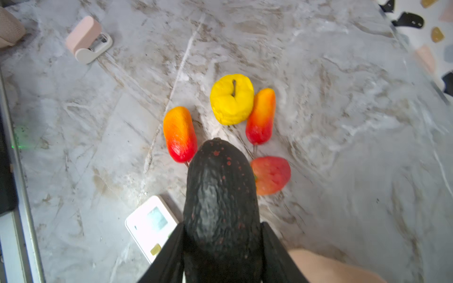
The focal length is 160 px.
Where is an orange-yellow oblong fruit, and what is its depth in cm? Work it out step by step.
Location: (180, 135)
Edges: (173, 108), (186, 161)
Size in the image = sqrt((186 - 173)^2 + (161 - 108)^2) = 55 px
Real size: about 7.5 cm
Distance from the camera = focal length * real size / size in the image = 160 * 7.5 / 55 = 21.8 cm
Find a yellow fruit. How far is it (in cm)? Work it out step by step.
Location: (232, 91)
Edges: (210, 102), (253, 97)
Size in the image = sqrt((253 - 210)^2 + (102 - 97)^2) = 43 px
Real size: about 5.8 cm
Distance from the camera = focal length * real size / size in the image = 160 * 5.8 / 43 = 21.6 cm
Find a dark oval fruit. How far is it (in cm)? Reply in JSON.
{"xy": [222, 245], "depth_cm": 7.2}
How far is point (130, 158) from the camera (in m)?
0.251
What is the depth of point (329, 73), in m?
0.296
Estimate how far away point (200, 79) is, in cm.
28.2
